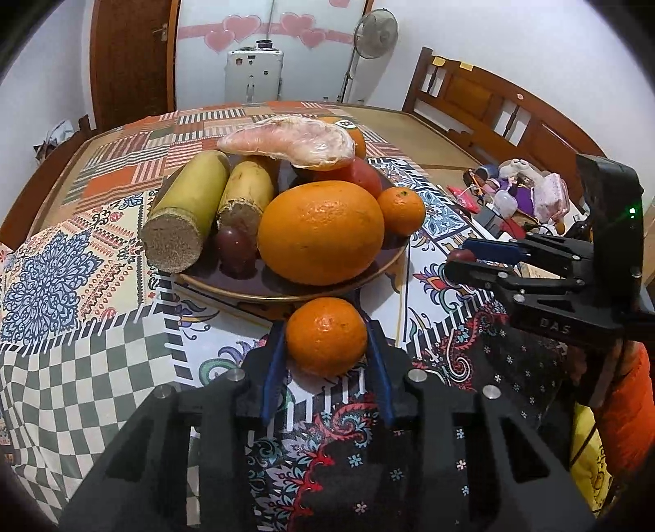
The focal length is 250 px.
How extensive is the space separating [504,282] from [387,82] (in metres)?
1.993

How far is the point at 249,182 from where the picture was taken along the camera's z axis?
14.1 centimetres

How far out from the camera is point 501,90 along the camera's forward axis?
0.811 m

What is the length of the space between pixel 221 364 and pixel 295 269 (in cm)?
6.3

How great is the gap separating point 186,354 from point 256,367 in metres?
0.056

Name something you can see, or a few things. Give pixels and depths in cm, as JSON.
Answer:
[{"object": "tomato", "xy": [360, 174], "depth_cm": 15.3}, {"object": "small mandarin", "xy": [326, 336], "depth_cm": 9.8}, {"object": "wooden bench", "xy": [491, 102], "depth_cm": 89.6}, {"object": "pomelo segment", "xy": [291, 141], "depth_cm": 14.3}, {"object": "dark plate", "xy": [287, 293], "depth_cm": 12.1}]

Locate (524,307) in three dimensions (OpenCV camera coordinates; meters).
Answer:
(0.107, 0.024, 0.105)

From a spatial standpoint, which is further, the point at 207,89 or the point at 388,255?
the point at 207,89

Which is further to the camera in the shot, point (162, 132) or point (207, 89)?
point (207, 89)

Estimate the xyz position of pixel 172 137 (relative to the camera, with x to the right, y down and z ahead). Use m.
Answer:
(-0.542, -0.441, 0.672)

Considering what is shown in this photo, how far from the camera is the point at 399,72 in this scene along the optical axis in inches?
54.17

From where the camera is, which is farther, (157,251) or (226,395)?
(157,251)

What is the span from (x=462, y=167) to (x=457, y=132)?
1.392ft

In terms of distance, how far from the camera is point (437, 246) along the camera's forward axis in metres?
0.206

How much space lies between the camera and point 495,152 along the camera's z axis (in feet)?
3.267

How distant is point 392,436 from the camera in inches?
3.89

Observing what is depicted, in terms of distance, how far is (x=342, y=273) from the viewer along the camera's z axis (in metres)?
0.113

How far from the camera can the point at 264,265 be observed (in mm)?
146
